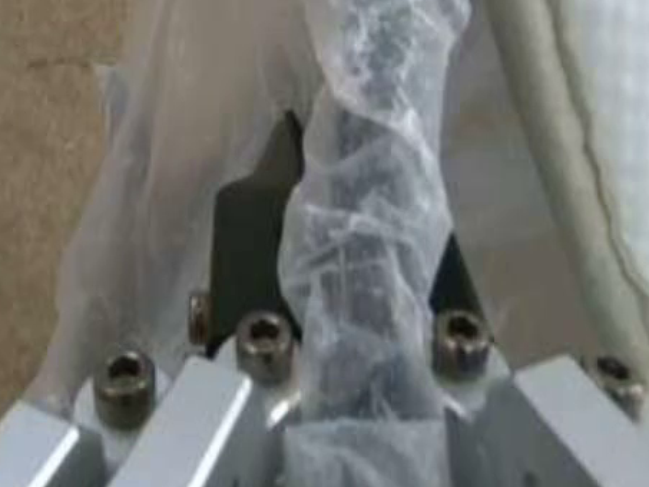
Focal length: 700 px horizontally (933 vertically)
How far back from the lens is the point at [248, 473]? 3.6 inches
Compute the depth of the point at [334, 450] in camera coordinates. 3.6 inches
What's the camera's distance to the point at [500, 451]? 3.8 inches
Given 5 inches, is the point at [553, 476] nearer the camera than that? Yes or no? yes
Checking: how far is the point at [244, 398] from my camera right now? 3.5 inches
